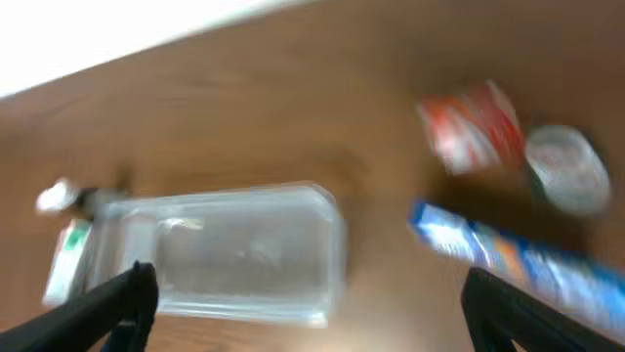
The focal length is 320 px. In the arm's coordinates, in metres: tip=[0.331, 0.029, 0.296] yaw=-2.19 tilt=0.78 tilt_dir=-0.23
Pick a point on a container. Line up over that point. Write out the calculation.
Container: at (241, 247)
Going straight down, the gripper lands at: (401, 273)
Error right in the picture: about -0.214 m
Error up in the picture: about 0.031 m
Picture right, in the arm's axes = (cos(yaw), sin(yaw)) = (cos(-2.19), sin(-2.19)) = (-0.580, -0.814)
Picture up, in the arm's axes = (-sin(yaw), cos(yaw)) = (0.814, -0.580)
Move = error right * picture right + error up * picture up = -0.214 * (-0.580, -0.814) + 0.031 * (0.814, -0.580) = (0.149, 0.156) m
Goal = tip + move = (0.331, 0.029) + (0.149, 0.156) = (0.480, 0.185) m
Distance to move = sqrt(0.149^2 + 0.156^2) = 0.216 m
Lined up already (within 0.02 m)? 0.216 >= 0.02, so no
